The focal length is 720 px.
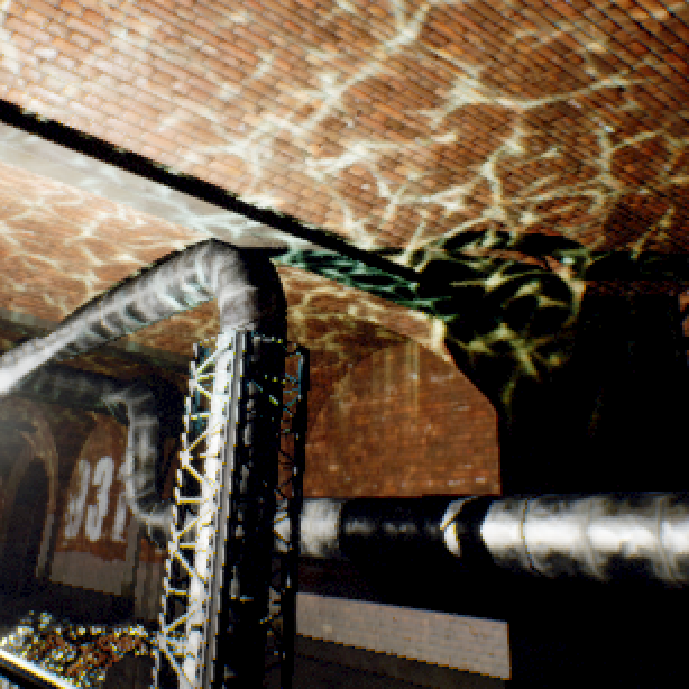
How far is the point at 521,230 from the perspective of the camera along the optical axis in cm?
700

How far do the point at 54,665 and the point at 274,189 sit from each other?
34.1ft

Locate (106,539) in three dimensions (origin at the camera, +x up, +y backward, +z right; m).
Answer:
(-4.46, -16.99, -5.60)

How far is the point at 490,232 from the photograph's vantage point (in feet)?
22.9

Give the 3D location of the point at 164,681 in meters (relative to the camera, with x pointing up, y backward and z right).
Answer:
(-2.53, -5.84, -1.42)

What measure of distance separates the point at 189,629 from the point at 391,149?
13.1ft

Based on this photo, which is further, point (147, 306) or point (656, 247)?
point (147, 306)

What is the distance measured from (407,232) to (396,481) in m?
4.83

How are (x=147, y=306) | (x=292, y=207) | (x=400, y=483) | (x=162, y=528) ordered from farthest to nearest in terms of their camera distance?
(x=400, y=483)
(x=162, y=528)
(x=147, y=306)
(x=292, y=207)

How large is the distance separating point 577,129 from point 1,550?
73.1ft

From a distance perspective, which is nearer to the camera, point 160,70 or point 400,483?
point 160,70

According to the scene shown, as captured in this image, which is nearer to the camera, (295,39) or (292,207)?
(295,39)

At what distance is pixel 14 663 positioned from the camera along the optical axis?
1.72 m

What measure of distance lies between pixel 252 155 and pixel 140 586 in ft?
39.4

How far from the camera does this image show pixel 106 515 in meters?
17.3

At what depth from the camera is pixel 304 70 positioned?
15.8 feet

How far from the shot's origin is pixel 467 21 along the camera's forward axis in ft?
14.4

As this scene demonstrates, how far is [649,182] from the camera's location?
6.31 meters

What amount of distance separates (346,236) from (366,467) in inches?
205

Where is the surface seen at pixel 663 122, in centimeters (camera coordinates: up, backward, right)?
(165, -541, 229)

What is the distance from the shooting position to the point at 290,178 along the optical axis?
5901 mm

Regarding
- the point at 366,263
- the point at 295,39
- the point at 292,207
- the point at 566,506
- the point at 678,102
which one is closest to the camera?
the point at 295,39

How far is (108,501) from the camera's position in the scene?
1737 centimetres
